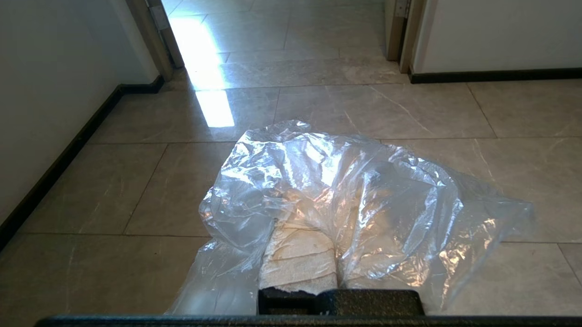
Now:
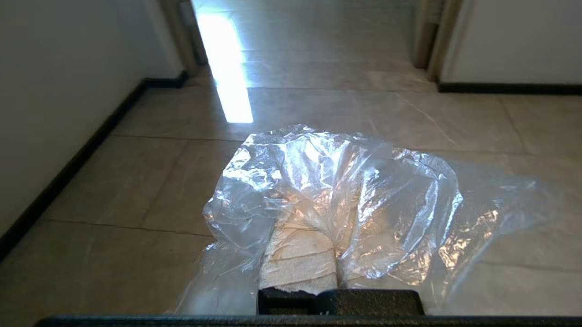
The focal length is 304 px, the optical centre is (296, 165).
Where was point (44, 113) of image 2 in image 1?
[16, 124]
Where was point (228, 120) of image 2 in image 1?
[207, 122]
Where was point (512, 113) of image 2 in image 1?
[481, 99]
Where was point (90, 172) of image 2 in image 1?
[68, 182]
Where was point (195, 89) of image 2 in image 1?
[172, 93]
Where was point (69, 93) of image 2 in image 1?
[40, 103]
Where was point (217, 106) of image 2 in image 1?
[195, 108]
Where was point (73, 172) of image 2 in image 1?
[51, 183]
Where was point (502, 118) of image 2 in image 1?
[472, 105]
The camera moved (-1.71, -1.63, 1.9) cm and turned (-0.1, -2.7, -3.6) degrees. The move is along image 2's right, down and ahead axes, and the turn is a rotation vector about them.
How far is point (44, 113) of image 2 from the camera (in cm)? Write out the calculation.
Match in image 1: (16, 124)
Lens distortion: small
With the camera's turn undone = (16, 124) rotated by (0.1, 2.7, 3.6) degrees = (44, 109)
Parallax in y = 109 - 113 = -4 px, too small to triangulate
Estimated depth: about 98.6 cm
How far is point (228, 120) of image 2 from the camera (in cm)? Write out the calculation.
Match in image 1: (207, 122)
Lens distortion: small
With the camera's turn undone = (207, 122) rotated by (0.1, 2.7, 3.6) degrees = (225, 117)
Parallax in x = 225 - 228 = -3 px, too small to triangulate
Estimated depth: about 125.5 cm
